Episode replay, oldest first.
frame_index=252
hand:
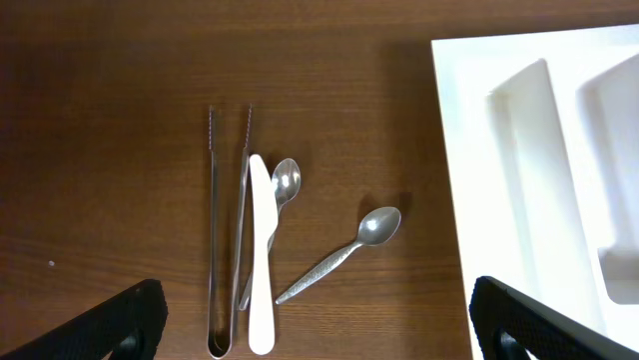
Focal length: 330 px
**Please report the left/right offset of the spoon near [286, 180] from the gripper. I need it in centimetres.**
3.0 centimetres to the left

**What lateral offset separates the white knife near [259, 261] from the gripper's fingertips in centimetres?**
5.4 centimetres to the left

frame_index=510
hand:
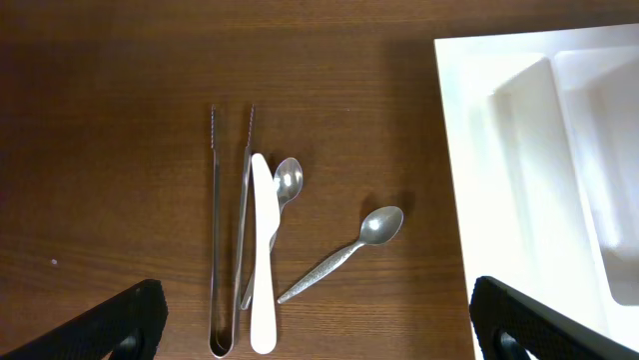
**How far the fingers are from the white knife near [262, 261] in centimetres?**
Around 20.7 centimetres

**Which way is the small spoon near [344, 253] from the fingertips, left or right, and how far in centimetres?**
2.2 centimetres to the right

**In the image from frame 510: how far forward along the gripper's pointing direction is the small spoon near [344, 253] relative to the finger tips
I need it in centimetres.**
Around 16.1 centimetres

